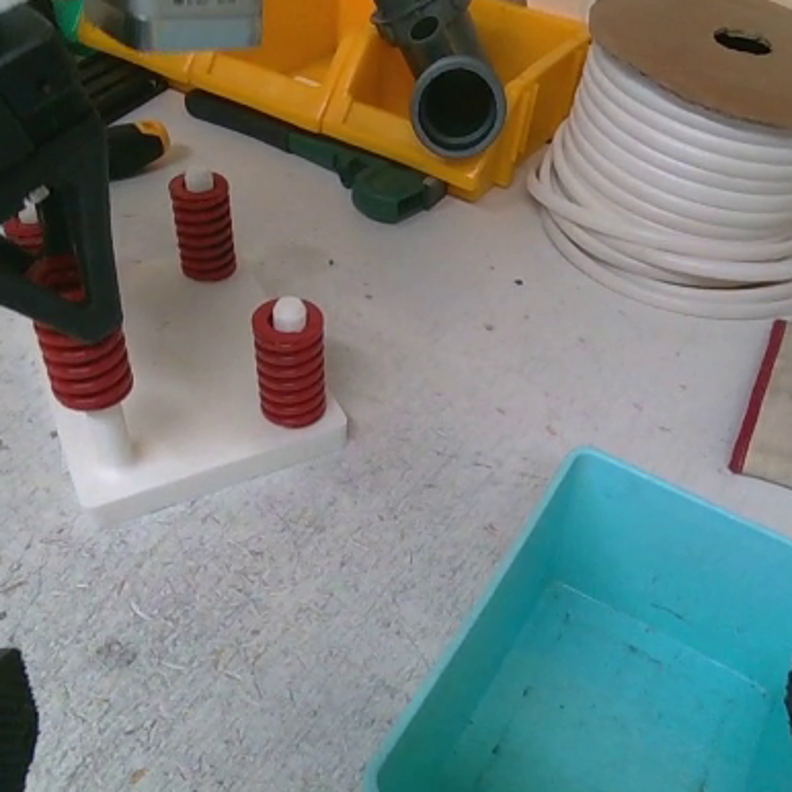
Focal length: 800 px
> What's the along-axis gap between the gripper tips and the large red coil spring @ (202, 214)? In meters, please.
0.325 m
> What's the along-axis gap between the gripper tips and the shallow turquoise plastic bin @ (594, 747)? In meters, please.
0.122 m
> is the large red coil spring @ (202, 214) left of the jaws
Yes
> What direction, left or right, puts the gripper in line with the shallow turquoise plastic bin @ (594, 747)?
Right
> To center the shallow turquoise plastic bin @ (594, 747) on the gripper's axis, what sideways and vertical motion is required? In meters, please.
Right: 0.067 m, then down: 0.157 m
